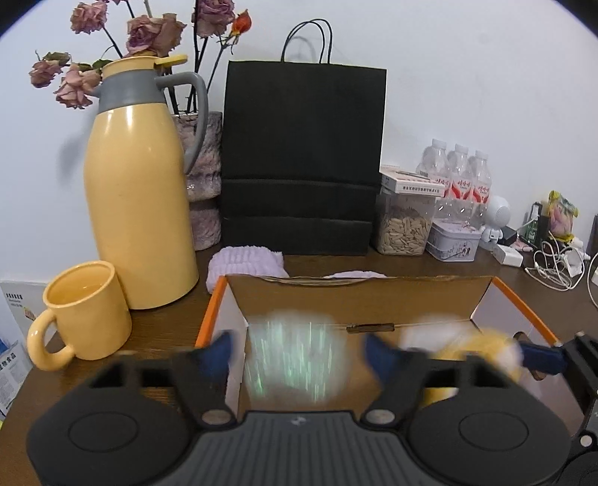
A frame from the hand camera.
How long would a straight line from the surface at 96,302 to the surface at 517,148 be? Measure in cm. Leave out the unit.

87.9

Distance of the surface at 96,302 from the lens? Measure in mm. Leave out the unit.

218

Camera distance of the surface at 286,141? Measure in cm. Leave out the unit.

39.6

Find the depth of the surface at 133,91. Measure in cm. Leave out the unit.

22.0

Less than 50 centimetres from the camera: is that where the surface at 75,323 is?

Yes.

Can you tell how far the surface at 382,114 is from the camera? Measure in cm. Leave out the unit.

36.9

